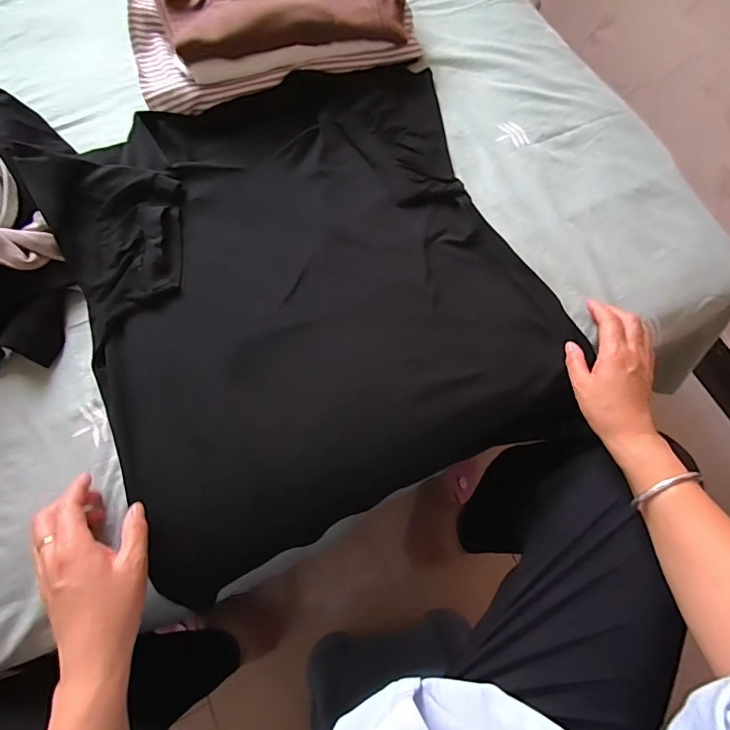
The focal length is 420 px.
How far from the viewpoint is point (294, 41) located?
517 millimetres

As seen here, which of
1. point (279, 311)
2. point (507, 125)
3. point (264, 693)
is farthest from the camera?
point (264, 693)

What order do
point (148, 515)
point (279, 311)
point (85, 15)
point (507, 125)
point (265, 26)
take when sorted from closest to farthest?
point (148, 515) < point (279, 311) < point (265, 26) < point (507, 125) < point (85, 15)

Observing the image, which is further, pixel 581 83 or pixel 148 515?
pixel 581 83

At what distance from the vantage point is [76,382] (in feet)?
1.368

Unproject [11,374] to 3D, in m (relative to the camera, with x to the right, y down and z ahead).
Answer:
(-0.345, 0.010, 0.421)

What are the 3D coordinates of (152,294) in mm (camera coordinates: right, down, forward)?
(-219, -72, 445)

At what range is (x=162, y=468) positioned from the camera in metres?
0.391

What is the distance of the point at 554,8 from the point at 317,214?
882 millimetres

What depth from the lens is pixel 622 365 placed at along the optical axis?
1.303 ft

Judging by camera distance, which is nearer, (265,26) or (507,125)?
(265,26)

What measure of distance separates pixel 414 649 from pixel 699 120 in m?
1.052

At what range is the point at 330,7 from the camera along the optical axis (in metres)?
0.534

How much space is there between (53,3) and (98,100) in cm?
20.5

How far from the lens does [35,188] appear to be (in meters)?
0.444

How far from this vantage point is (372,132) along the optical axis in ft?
1.756

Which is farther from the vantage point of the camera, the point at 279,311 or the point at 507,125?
the point at 507,125

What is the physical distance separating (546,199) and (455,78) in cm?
22.8

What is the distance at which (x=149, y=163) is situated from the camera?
19.37 inches

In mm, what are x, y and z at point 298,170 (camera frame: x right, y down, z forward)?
(-78, -231, 513)

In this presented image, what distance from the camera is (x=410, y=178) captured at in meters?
0.506

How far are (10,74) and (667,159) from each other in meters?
0.852

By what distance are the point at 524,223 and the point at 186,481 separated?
1.532 ft
